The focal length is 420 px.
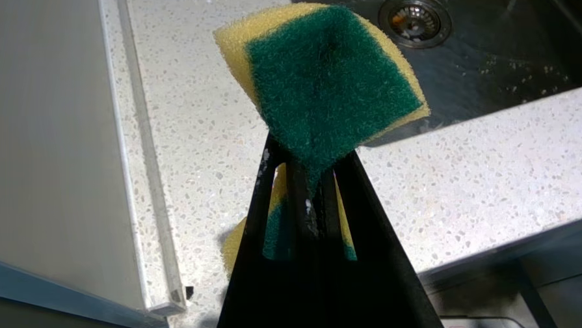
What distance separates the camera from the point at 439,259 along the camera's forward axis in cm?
26.4

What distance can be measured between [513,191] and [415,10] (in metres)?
0.51

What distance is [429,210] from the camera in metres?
0.28

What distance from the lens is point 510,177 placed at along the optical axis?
28.9cm

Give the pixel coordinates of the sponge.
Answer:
(326, 83)

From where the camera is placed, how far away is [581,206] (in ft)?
0.93

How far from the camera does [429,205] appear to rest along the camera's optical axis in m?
0.28

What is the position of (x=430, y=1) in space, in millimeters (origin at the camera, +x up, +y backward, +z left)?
(274, -713, -234)

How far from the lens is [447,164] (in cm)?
29.1

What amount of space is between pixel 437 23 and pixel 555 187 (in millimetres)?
483

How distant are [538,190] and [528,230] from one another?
0.03m

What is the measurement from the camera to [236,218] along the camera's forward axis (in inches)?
11.00

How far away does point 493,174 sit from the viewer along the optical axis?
0.951 feet

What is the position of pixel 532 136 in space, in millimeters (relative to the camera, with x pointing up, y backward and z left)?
(20, -302, -168)
